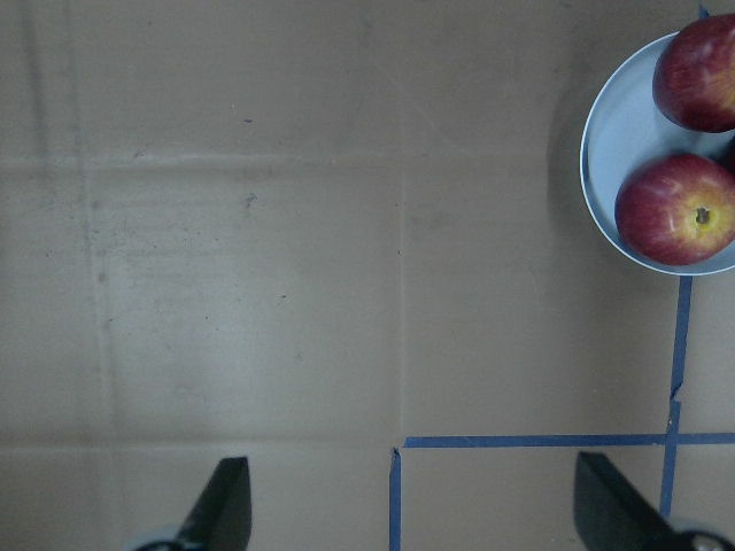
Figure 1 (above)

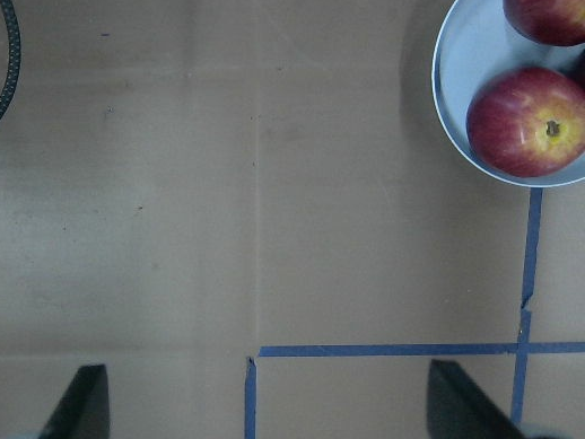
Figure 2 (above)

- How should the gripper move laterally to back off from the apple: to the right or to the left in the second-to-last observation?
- left
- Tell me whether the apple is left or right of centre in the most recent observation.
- right
